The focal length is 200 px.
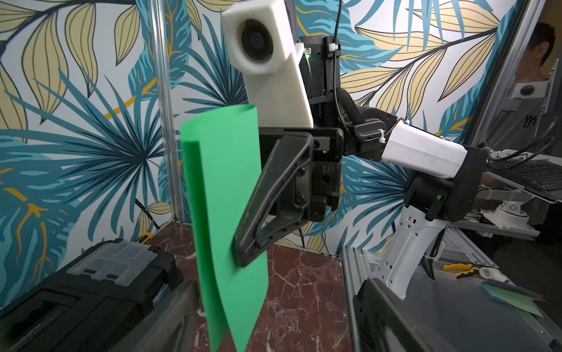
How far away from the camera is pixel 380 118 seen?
242 millimetres

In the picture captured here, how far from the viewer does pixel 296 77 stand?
0.127 m

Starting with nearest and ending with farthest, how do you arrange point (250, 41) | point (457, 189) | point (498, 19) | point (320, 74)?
point (250, 41) → point (320, 74) → point (457, 189) → point (498, 19)

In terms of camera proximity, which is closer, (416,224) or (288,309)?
(416,224)

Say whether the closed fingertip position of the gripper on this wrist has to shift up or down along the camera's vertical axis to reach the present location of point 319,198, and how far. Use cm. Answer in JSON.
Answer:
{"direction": "up", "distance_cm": 3.3}

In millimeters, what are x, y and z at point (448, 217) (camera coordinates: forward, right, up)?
(351, 301, -71)

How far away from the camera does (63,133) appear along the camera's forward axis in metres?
0.471

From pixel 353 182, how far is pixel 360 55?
375 millimetres

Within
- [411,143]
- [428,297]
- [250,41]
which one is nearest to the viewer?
[250,41]

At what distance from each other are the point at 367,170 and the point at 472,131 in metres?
0.301

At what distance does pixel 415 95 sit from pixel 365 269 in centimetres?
55.7

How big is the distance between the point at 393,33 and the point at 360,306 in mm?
721

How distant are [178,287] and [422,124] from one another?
740 millimetres

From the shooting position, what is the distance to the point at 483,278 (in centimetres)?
68.9

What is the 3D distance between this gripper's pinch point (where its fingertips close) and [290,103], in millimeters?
111

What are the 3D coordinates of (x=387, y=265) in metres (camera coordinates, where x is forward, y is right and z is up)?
(0.427, 0.232, -0.184)

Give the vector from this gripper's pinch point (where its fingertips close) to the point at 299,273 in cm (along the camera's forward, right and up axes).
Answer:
(56.3, 6.3, -25.7)

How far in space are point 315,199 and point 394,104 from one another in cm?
59.2

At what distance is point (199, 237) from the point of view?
0.235ft

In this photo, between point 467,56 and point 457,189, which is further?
point 467,56

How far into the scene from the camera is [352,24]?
1.823 feet

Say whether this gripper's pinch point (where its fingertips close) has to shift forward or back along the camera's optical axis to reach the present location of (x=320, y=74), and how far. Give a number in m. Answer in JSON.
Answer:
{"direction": "forward", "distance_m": 0.110}

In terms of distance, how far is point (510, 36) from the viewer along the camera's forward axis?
50.1 cm

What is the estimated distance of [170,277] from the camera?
1.406ft

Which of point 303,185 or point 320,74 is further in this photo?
point 320,74

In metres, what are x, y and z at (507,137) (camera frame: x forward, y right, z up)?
(0.561, 0.653, 0.100)

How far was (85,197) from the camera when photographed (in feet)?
1.754
